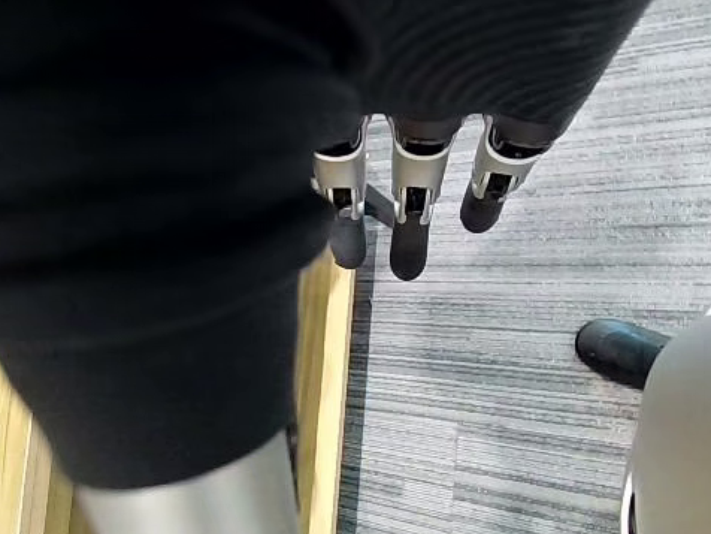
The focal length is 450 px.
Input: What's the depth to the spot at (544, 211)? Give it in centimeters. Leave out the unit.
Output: 57.0
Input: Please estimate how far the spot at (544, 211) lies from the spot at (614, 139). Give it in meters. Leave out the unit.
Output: 0.116
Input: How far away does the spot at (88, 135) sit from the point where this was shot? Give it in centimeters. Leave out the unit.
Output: 4.0
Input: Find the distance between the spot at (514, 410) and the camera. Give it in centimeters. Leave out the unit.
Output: 55.2
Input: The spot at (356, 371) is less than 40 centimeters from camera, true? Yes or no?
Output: No.
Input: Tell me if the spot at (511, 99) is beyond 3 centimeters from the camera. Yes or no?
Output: Yes.
